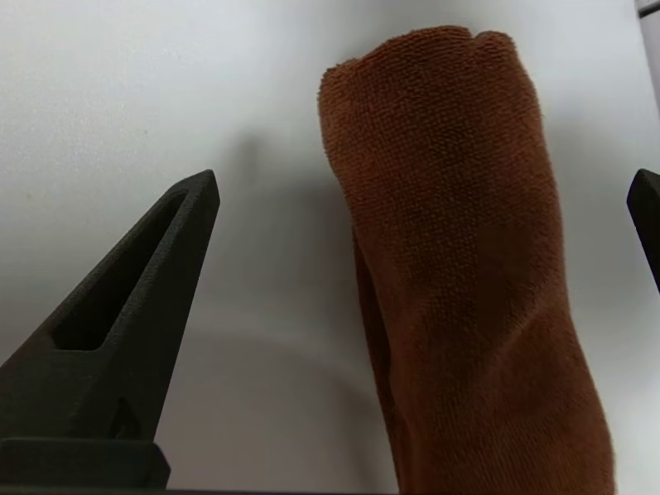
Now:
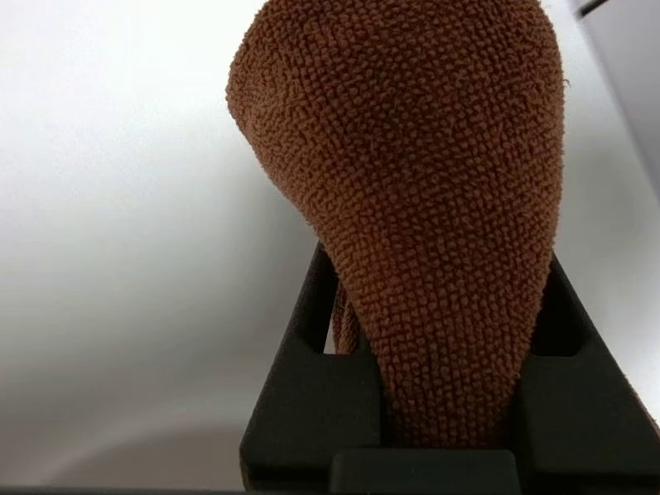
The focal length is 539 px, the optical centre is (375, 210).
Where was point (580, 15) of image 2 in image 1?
[640, 15]
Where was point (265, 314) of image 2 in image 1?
[288, 238]
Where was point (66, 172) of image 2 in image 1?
[111, 46]
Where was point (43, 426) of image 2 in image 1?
[40, 307]
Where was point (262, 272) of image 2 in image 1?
[292, 194]
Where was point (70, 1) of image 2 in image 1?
out of view
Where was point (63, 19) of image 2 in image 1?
out of view
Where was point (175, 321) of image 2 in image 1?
hidden
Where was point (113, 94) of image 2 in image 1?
out of view
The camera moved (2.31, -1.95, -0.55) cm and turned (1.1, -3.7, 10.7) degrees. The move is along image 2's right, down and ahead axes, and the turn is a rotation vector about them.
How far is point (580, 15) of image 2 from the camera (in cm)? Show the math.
Same point in image 1: (640, 15)
Lens distortion: small
With the camera's turn undone = (640, 15) rotated by (-1.1, 3.7, -10.7) degrees = (641, -30)
Disparity in x = 641 − 580 = 61 px
Pixels from centre = 641 − 375 = 266 px
Depth = (focal length × move right − pixels from centre × move ahead) ÷ disparity = (539 × 2.31 − 266 × (-0.55)) ÷ 61 = (1245.09 − (-146.3)) ÷ 61 = 1391.39 ÷ 61 = 22.8 cm
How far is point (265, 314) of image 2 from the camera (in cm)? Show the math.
Same point in image 1: (288, 238)
Lens distortion: small
With the camera's turn undone = (288, 238) rotated by (-1.1, 3.7, -10.7) degrees = (331, 260)
Disparity in x = 331 − 265 = 66 px
Pixels from centre = 331 − 375 = -44 px
Depth = (focal length × move right − pixels from centre × move ahead) ÷ disparity = (539 × 2.31 − (-44) × (-0.55)) ÷ 66 = (1245.09 − 24.2) ÷ 66 = 1220.89 ÷ 66 = 18.5 cm
